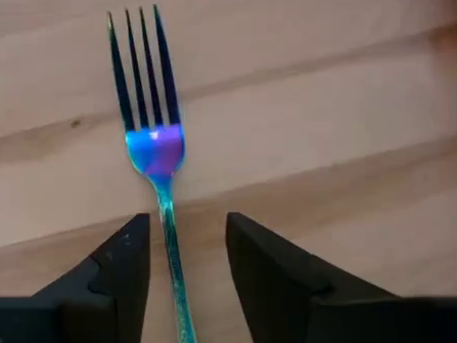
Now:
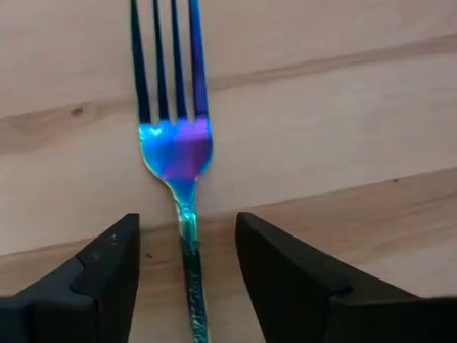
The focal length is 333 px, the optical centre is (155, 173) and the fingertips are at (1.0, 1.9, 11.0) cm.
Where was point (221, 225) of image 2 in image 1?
[192, 210]
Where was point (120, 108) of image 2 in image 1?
[109, 118]
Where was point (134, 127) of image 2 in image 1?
[122, 134]
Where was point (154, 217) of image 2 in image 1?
[140, 205]
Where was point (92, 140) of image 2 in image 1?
[89, 146]
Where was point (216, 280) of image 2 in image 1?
[191, 252]
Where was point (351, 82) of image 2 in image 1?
[297, 87]
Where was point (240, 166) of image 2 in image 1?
[208, 160]
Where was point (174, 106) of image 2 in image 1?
[152, 116]
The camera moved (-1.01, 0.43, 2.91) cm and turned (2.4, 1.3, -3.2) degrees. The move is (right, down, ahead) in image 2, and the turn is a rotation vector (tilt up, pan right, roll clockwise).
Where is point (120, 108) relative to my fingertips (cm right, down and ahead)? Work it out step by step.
Match in image 1: (109, 118)
Lens distortion: small
Corrected for the turn = (109, 118) rotated by (-2.4, -1.3, 3.2) degrees = (104, 129)
Disparity in y = 129 - 108 = 21 px
Pixels from centre = 129 - 173 = -44 px
Depth = (focal length × move down - pixels from centre × move ahead) / disparity = (333 × 0.43 - (-44) × 2.91) / 21 = (143.19 - (-128.04)) / 21 = 271.23 / 21 = 12.9 cm
Right of the camera = (x - centre x) × depth / focal length = (120 - 155) × 12.9 / 333 = -1.4 cm
Down from the camera = (y - centre y) × depth / focal length = (108 - 173) × 12.9 / 333 = -2.5 cm
From the fingertips = (right, down, depth) - fingertips = (-1.4, -2.5, 12.9) - (1.0, 1.9, 11.0) = (-2.4, -4.4, 1.9) cm
Between the fingers? no
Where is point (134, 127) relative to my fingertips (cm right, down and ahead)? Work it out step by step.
Match in image 1: (122, 134)
Lens distortion: small
Corrected for the turn = (122, 134) rotated by (-2.4, -1.3, 3.2) degrees = (116, 146)
Disparity in y = 146 - 127 = 19 px
Pixels from centre = 146 - 173 = -27 px
Depth = (focal length × move down - pixels from centre × move ahead) / disparity = (333 × 0.43 - (-27) × 2.91) / 19 = (143.19 - (-78.57)) / 19 = 221.76 / 19 = 11.7 cm
Right of the camera = (x - centre x) × depth / focal length = (134 - 155) × 11.7 / 333 = -0.7 cm
Down from the camera = (y - centre y) × depth / focal length = (127 - 173) × 11.7 / 333 = -1.6 cm
From the fingertips = (right, down, depth) - fingertips = (-0.7, -1.6, 11.7) - (1.0, 1.9, 11.0) = (-1.7, -3.5, 0.7) cm
Between the fingers? no
